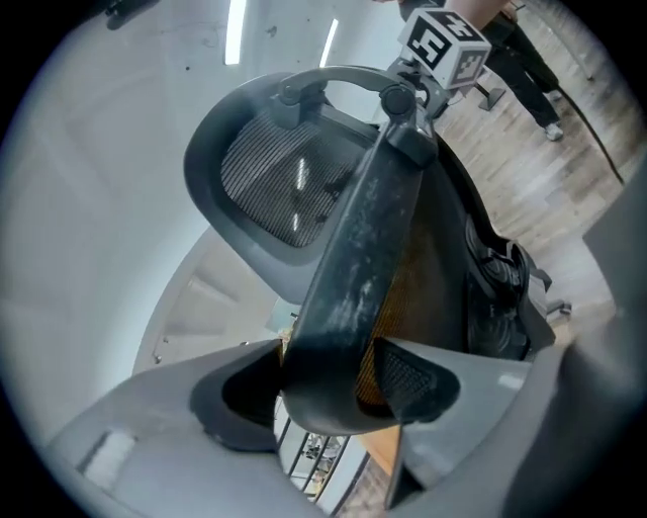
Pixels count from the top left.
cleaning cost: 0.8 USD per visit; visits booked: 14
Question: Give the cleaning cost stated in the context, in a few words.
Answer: 0.8 USD per visit

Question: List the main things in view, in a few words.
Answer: Mesh office chair, gripper jaws, patterned marker cube, person's legs, wood floor

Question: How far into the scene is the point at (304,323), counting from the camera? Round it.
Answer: About 4 in

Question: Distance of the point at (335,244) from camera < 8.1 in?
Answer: Yes

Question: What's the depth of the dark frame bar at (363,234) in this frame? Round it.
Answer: About 4 in

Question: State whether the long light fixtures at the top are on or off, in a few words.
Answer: They are on

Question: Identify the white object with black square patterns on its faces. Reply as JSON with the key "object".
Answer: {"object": "marker cube"}

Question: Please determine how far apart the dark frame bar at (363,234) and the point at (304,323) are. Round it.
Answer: About 3 in

